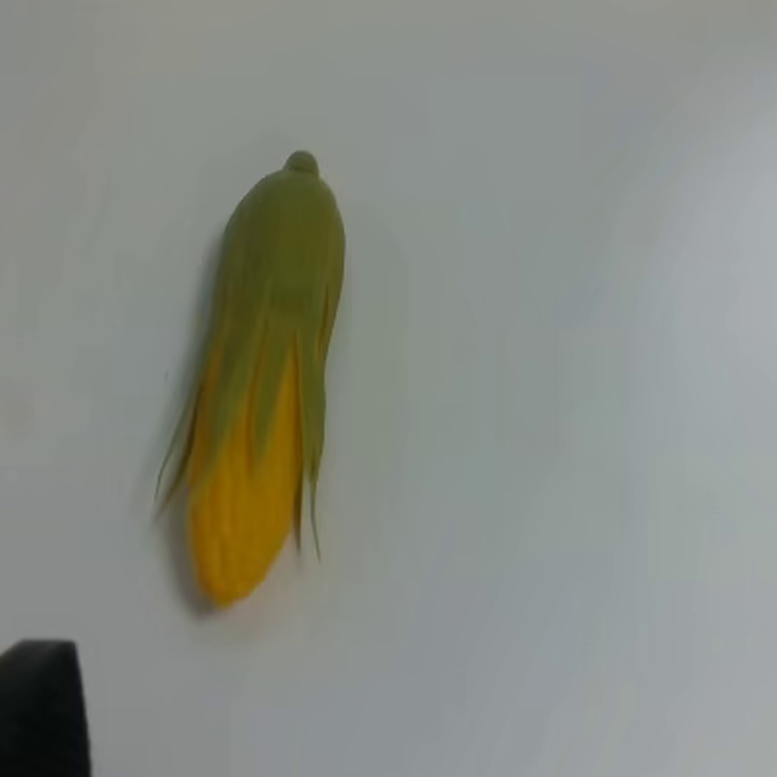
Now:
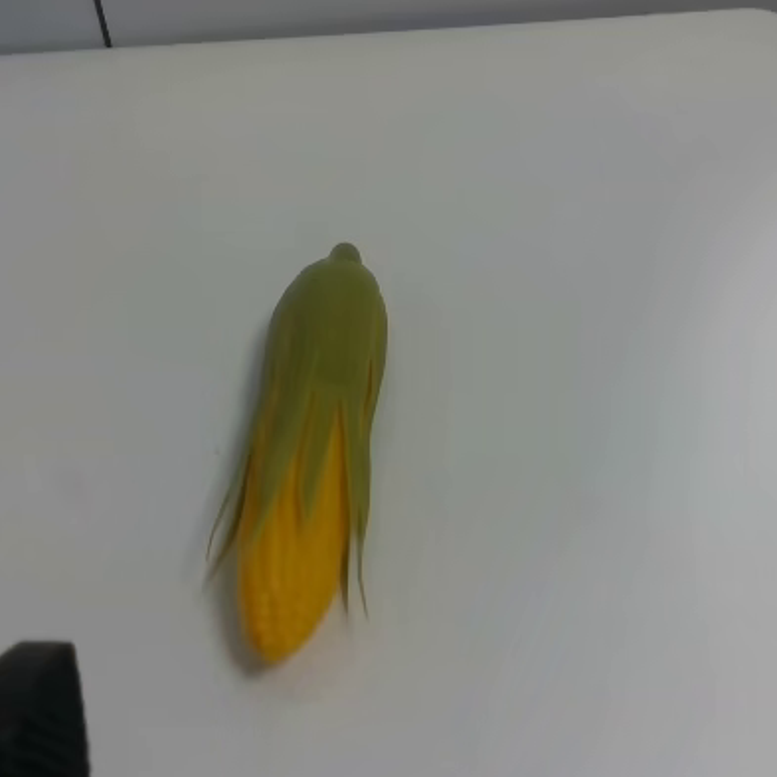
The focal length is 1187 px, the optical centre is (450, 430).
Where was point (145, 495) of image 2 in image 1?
[90, 423]
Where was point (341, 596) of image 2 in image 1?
[293, 537]
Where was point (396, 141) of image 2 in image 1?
[355, 31]
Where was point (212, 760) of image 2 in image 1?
[163, 704]
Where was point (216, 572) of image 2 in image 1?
[166, 507]
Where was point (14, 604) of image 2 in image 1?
out of view
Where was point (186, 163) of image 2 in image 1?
[130, 50]
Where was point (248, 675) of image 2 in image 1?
[199, 617]
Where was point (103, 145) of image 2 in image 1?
[39, 27]
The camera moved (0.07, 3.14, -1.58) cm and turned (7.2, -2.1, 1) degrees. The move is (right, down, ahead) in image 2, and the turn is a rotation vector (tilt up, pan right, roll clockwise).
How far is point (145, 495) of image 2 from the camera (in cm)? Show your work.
Same point in image 1: (90, 423)
Lens distortion: small
Corrected for the turn = (90, 423) rotated by (-7.2, 2.1, -1) degrees = (136, 578)
Parallax in y = 578 - 495 = 83 px
Pixels from centre = 578 - 430 = 148 px
Depth = (focal length * move down - pixels from centre * move ahead) / parallax = (1187 * 3.14 - 148 * (-1.58)) / 83 = (3727.18 - (-233.84)) / 83 = 3961.02 / 83 = 47.7 cm
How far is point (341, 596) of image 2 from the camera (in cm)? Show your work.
Same point in image 1: (293, 537)
Lens distortion: small
Corrected for the turn = (293, 537) rotated by (-7.2, 2.1, -1) degrees = (338, 692)
Parallax in y = 692 - 596 = 96 px
Pixels from centre = 692 - 430 = 262 px
Depth = (focal length * move down - pixels from centre * move ahead) / parallax = (1187 * 3.14 - 262 * (-1.58)) / 96 = (3727.18 - (-413.96)) / 96 = 4141.14 / 96 = 43.1 cm
